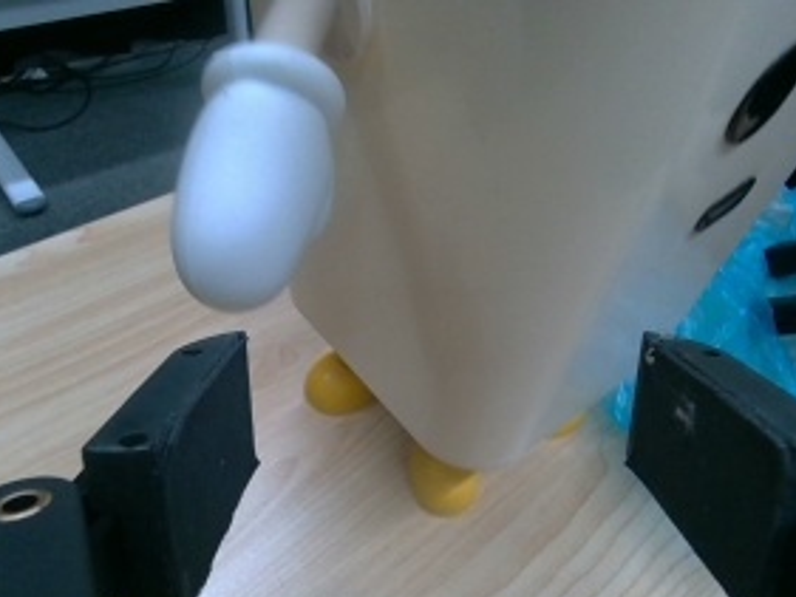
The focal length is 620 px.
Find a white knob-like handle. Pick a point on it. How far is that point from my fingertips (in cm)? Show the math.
Where the fingertips would meet: pixel (436, 381), depth ~ 11.4 cm
White knob-like handle: pixel (256, 176), depth ~ 11.1 cm
Forward = object depth - fingertip depth = 11.1 - 11.4 = -0.3 cm
Right of the fingertips ~ -3.3 cm
Down from the fingertips ~ -3.7 cm
Distance = sqrt(forward**2 + right**2 + down**2) = sqrt((-0.3)**2 + (-3.3)**2 + (-3.7)**2) = 5.0 cm
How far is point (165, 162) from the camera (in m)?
1.541
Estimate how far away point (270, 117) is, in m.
0.114
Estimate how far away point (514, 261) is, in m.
0.155
